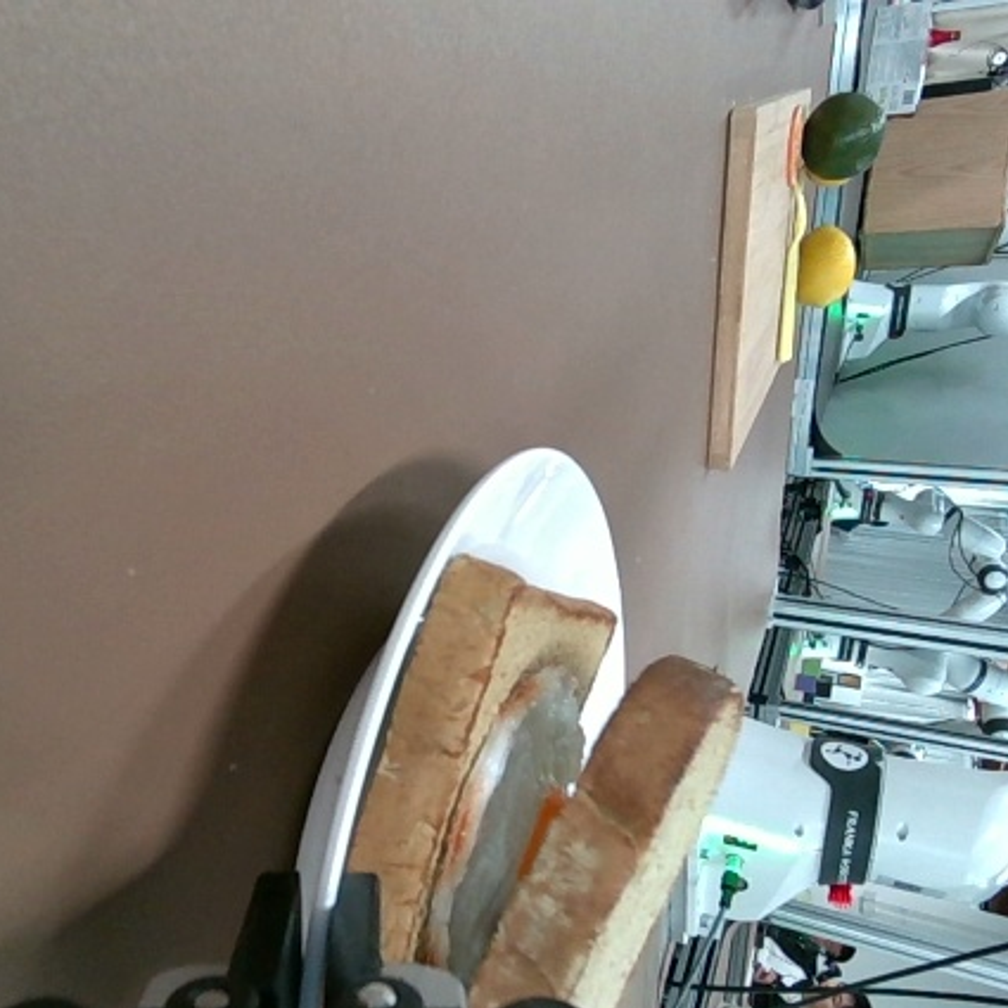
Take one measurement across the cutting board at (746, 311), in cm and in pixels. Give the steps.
Actual span ≈ 24.9 cm
Opposite edges: (728, 467), (771, 97)
Apparent span = sqrt((771 - 728)^2 + (467 - 97)^2) = 372 px
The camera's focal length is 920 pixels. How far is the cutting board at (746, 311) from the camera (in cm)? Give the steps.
Distance = focal length * actual span / apparent span = 920 * 24.9 / 372 = 61.6 cm
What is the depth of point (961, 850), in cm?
71.1
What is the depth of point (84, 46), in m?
0.123
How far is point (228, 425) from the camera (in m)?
0.161
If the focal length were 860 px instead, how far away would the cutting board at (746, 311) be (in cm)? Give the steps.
Distance = focal length * actual span / apparent span = 860 * 24.9 / 372 = 57.6 cm
